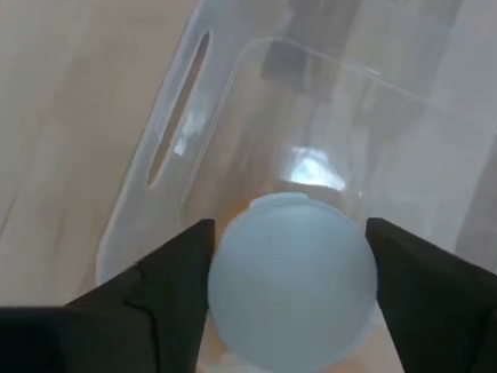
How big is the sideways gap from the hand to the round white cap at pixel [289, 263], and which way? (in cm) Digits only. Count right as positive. -0.2
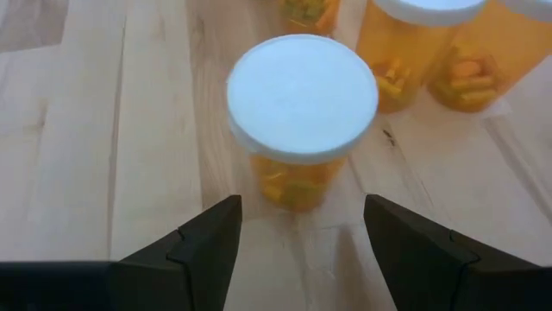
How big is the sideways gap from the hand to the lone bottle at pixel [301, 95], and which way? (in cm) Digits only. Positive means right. -0.3
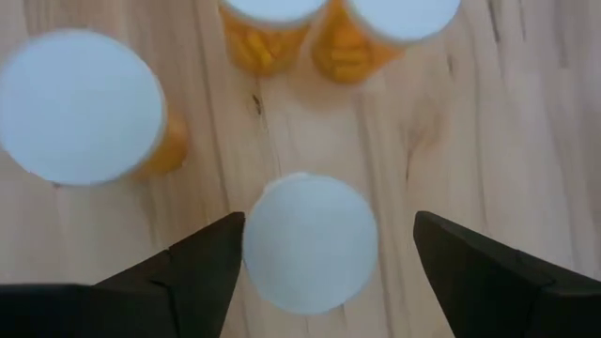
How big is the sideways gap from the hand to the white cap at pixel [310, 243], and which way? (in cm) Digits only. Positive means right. -0.8
